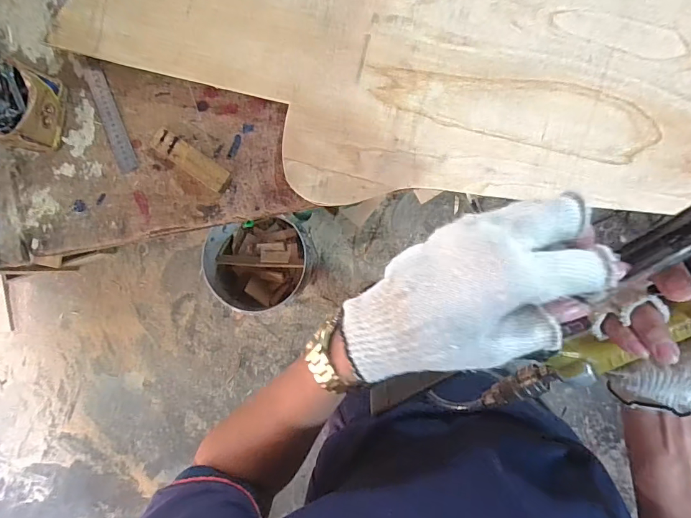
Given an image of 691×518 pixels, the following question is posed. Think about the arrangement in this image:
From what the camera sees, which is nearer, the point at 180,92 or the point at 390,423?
the point at 390,423

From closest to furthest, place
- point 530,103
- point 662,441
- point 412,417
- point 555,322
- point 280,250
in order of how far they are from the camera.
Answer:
point 555,322
point 662,441
point 412,417
point 530,103
point 280,250

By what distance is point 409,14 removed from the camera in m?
0.583

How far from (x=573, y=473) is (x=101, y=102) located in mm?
769

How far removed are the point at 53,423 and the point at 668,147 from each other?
69.96 inches

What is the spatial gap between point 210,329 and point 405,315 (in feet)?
4.038

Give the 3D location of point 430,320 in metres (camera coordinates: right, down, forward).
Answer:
(0.048, 0.035, 0.229)

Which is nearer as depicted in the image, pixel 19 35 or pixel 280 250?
pixel 19 35

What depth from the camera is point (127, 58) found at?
1.926ft

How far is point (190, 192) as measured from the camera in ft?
2.029

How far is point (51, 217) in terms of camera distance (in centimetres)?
61.7

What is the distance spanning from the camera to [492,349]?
0.236m

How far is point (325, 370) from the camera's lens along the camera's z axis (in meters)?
0.266

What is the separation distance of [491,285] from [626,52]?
560mm

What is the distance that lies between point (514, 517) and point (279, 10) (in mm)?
653

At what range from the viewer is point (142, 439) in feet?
4.407

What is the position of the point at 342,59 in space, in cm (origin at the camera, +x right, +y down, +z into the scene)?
(-0.5, -28.8, 58.9)

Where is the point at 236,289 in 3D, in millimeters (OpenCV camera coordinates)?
(-312, 86, 1131)

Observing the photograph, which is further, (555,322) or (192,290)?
(192,290)

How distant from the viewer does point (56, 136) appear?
60.2 cm

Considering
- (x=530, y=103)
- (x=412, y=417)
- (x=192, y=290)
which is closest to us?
(x=412, y=417)

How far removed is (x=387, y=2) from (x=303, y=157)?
0.811ft

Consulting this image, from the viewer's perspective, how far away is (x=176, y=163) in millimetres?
612
